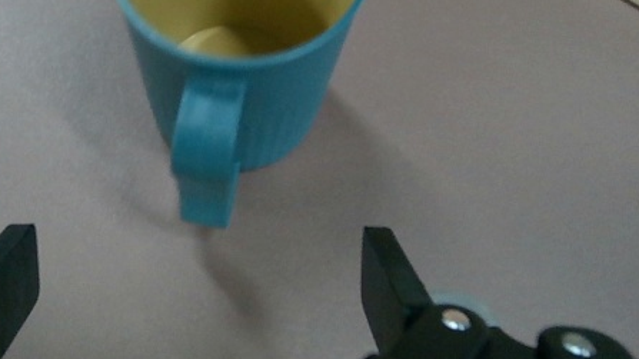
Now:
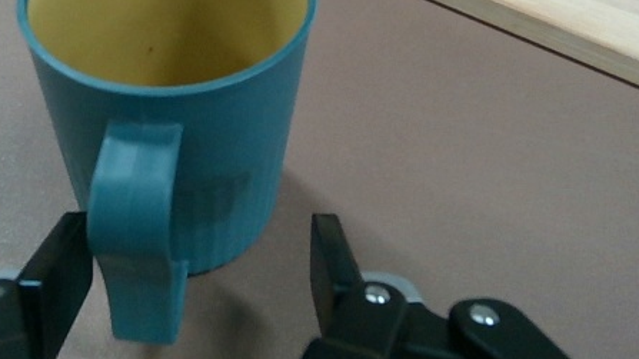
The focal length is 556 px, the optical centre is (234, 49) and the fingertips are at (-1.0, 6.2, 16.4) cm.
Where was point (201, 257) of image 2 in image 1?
[251, 162]
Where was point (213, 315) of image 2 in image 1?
[259, 207]
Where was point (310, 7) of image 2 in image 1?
out of view
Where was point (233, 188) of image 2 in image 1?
[283, 116]
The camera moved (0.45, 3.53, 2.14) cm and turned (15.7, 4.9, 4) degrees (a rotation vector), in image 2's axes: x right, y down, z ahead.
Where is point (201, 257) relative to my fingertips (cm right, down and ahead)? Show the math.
In image 1: (251, 162)
Lens distortion: small
With the camera's turn undone = (251, 162) rotated by (-15.7, -4.9, -4) degrees = (217, 335)
Shift in y = 335 - 257 = 78 px
Pixels from centre = 335 - 49 = 286 px
Depth = (focal length * move down - pixels from centre * move ahead) / shift = (556 * 3.53 - 286 * 2.14) / 78 = (1962.68 - 612.04) / 78 = 1350.64 / 78 = 17.3 cm
Right of the camera = (x - centre x) * depth / focal length = (201 - 234) * 17.3 / 556 = -1.0 cm
Down from the camera = (y - centre y) * depth / focal length = (257 - 49) * 17.3 / 556 = 6.5 cm
From the fingertips = (right, down, depth) - fingertips = (-1.0, 6.5, 17.3) - (-1.0, 6.2, 16.4) = (0.0, 0.3, 0.9) cm
If I closed now, would that point be between the fingertips? maybe
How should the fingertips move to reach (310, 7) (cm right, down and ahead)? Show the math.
In image 1: out of view, so can't triangulate
Depth ~ 14.7 cm
Right of the camera = (x - centre x) * depth / focal length = (310 - 234) * 14.7 / 556 = 2.0 cm
Down from the camera = (y - centre y) * depth / focal length = (7 - 49) * 14.7 / 556 = -1.1 cm
From the fingertips = (right, down, depth) - fingertips = (2.0, -1.1, 14.7) - (-1.0, 6.2, 16.4) = (3.0, -7.3, -1.7) cm
If I closed now, would that point be between the fingertips? no
